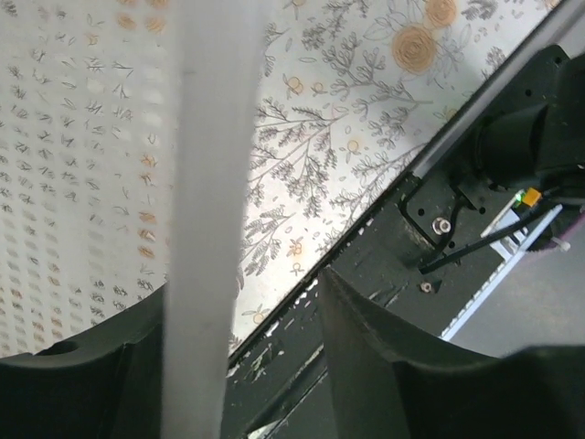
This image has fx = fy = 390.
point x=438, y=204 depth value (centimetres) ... 33.7
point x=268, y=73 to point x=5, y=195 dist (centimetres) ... 21.5
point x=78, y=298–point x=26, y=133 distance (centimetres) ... 12.5
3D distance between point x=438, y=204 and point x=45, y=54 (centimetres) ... 32.5
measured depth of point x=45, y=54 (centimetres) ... 27.0
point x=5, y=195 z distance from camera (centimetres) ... 26.8
